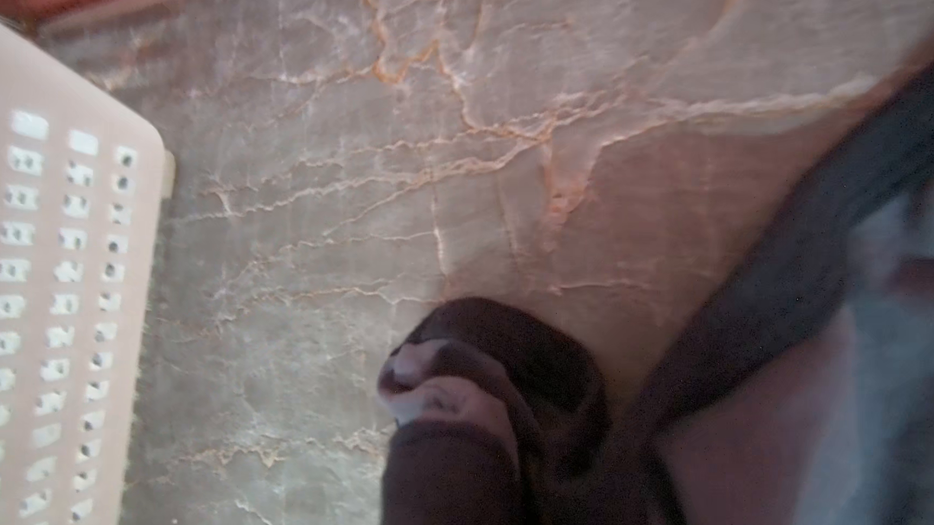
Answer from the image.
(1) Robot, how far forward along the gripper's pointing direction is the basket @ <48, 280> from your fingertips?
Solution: Estimated 43 mm.
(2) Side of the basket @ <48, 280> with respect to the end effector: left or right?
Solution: Should be left.
